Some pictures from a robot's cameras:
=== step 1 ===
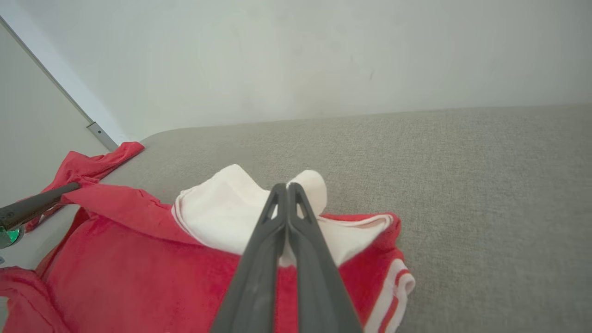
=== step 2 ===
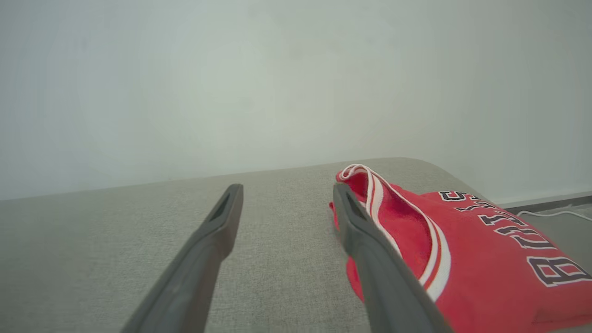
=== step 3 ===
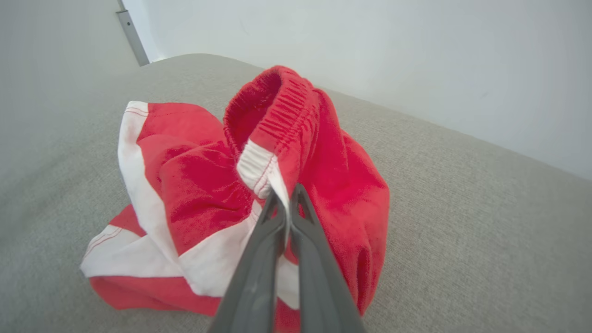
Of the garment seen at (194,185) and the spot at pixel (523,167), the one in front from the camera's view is the garment seen at (194,185).
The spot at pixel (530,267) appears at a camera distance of 0.138 m.
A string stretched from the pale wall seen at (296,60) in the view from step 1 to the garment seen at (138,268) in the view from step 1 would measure 0.407 m.
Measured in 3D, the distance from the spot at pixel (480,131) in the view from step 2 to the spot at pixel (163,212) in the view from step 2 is 0.687 m.
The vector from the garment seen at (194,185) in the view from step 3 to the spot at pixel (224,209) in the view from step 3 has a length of 0.023 m.
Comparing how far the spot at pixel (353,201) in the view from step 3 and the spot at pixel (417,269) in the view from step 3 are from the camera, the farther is the spot at pixel (417,269) in the view from step 3.
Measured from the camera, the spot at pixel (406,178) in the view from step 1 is 0.186 m away.
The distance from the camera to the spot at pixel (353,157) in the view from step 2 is 0.547 m.
